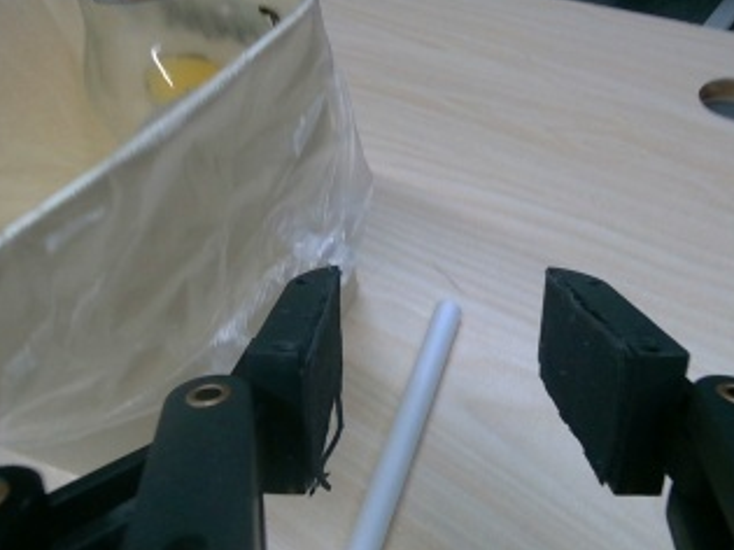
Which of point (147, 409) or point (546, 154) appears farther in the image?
point (546, 154)

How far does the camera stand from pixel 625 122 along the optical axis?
31.0 centimetres

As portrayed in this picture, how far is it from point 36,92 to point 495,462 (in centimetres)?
25.5

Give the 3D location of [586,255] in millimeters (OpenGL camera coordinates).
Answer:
(113, 10, -254)

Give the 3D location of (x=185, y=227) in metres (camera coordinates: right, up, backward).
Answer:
(-0.046, 0.012, -0.131)

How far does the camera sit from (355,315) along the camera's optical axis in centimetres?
25.1

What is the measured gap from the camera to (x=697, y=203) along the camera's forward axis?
0.865 feet

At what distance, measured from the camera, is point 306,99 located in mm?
150

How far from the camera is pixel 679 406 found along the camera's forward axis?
0.227 feet

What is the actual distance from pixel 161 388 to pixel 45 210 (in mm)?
64

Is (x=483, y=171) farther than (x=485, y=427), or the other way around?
(x=483, y=171)

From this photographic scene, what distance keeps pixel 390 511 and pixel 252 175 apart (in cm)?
13.5

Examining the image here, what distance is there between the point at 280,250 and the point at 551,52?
0.304m

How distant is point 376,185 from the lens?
0.304 metres

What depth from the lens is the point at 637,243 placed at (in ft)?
0.833

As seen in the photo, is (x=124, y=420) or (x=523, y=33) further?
(x=523, y=33)

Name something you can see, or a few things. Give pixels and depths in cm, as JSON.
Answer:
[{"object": "rod", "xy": [411, 422], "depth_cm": 21.1}]

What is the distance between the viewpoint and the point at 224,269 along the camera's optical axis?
5.90 inches
